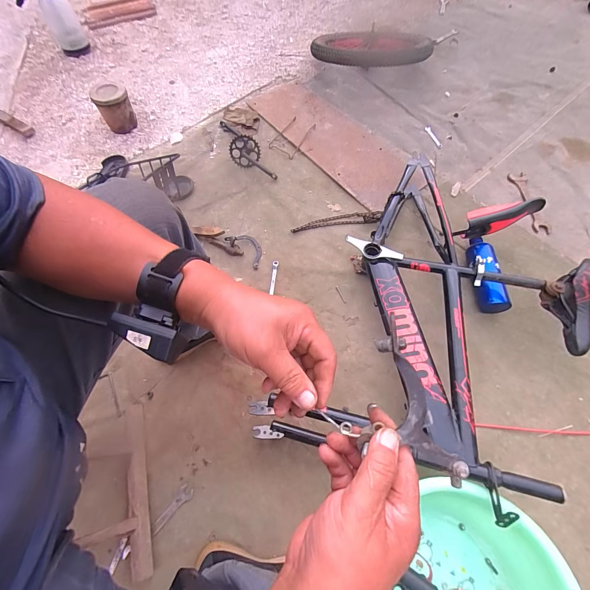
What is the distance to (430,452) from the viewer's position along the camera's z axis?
24.4 centimetres

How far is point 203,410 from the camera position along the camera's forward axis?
735mm

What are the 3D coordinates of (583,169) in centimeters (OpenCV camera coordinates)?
(95.3, -41.7, 102.5)

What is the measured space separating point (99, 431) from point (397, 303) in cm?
75.1

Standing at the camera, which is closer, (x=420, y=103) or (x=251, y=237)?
(x=251, y=237)

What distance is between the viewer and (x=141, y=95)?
127.4cm

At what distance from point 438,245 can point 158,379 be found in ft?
2.711

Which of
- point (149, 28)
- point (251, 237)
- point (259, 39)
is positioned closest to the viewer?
point (251, 237)

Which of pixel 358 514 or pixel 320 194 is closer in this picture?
pixel 358 514

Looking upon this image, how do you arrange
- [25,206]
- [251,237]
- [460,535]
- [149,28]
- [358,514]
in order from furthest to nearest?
1. [149,28]
2. [251,237]
3. [460,535]
4. [25,206]
5. [358,514]

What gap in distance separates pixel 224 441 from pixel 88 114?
4.467 feet

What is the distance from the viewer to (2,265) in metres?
0.262

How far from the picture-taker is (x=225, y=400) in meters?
0.747

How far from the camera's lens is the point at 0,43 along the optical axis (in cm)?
138.5

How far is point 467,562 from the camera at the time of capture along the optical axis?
24.89 inches

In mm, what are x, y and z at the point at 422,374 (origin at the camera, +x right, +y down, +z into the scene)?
(268, 166, 665)

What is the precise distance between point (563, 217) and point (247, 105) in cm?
117.0

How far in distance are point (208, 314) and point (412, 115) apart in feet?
3.995

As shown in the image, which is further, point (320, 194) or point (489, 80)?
point (489, 80)

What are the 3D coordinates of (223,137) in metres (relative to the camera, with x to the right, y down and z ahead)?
(-0.272, -0.600, 1.130)

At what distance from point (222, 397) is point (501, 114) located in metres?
1.368

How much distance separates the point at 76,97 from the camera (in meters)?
1.245

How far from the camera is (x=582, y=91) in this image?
3.782 ft
